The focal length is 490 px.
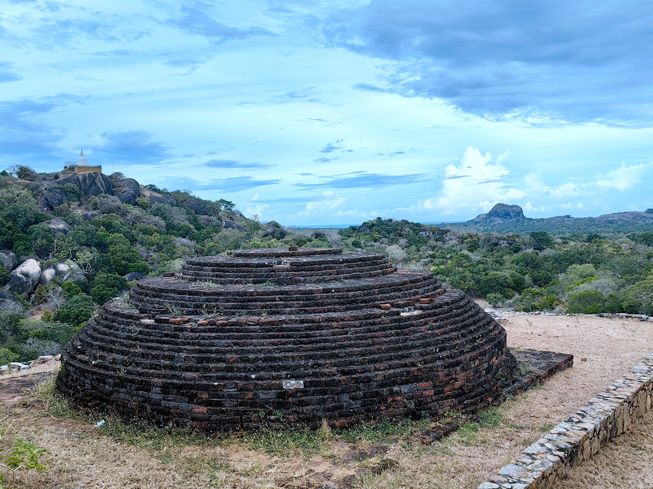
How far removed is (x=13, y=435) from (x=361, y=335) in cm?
519

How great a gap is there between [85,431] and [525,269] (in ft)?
98.5

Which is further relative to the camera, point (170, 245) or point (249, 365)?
point (170, 245)

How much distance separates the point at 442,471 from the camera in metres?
5.91

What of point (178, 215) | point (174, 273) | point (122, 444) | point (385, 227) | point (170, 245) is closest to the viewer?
point (122, 444)

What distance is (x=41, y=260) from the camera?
28.1 metres

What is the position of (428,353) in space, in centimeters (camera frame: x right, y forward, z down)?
(156, 759, 167)

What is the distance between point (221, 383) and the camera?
675 cm

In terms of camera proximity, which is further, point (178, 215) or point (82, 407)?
point (178, 215)

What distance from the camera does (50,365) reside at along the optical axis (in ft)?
38.2

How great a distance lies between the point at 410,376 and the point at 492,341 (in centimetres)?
238

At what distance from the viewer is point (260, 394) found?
673 cm

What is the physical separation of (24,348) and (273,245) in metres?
18.3

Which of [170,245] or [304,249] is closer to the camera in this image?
[304,249]

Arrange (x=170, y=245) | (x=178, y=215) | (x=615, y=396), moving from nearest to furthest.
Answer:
(x=615, y=396) → (x=170, y=245) → (x=178, y=215)

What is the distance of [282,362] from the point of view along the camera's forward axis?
6.96m

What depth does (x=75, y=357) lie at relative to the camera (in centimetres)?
830

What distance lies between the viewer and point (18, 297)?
23466mm

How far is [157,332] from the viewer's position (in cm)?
761

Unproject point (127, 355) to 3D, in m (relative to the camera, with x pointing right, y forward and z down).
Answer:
(-3.06, 7.50, 1.71)

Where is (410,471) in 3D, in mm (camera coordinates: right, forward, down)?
(990, 5863, 2709)

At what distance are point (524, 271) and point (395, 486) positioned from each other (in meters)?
28.7

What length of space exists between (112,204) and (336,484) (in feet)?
131
